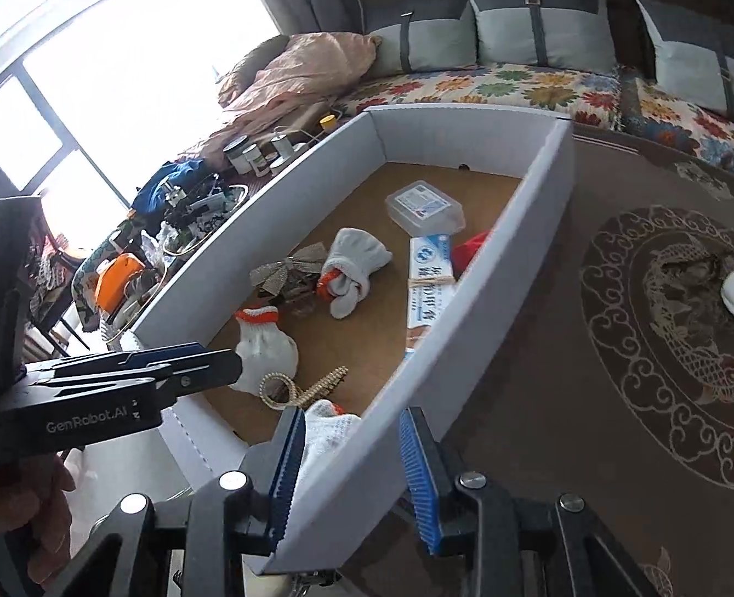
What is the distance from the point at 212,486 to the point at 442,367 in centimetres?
14.3

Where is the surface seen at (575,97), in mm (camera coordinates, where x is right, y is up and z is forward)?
(588, 578, 688)

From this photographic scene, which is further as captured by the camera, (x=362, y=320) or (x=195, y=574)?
(x=362, y=320)

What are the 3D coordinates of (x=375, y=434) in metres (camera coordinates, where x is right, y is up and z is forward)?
(0.005, -0.067, 0.158)

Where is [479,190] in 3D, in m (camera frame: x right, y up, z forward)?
(0.150, 0.144, 0.415)

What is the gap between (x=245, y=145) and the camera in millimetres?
900

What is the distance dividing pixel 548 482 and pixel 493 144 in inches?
15.45

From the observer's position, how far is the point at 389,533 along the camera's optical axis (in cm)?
20.6

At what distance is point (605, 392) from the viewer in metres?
0.21

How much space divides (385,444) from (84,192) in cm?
315.0

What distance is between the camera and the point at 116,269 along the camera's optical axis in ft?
2.10

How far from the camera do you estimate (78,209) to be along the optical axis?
1994 millimetres

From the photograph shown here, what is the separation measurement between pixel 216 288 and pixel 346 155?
27.1 centimetres

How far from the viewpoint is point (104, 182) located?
210.7cm

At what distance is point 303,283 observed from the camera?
36.0 cm

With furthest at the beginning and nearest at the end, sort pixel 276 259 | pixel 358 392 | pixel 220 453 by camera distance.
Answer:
pixel 276 259 > pixel 358 392 > pixel 220 453

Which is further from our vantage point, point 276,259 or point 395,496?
point 276,259

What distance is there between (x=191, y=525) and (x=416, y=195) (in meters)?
0.39

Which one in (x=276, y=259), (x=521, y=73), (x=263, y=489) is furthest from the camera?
(x=521, y=73)

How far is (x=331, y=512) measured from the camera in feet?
0.49

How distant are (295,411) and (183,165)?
1.15 m

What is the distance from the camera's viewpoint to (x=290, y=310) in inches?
15.20
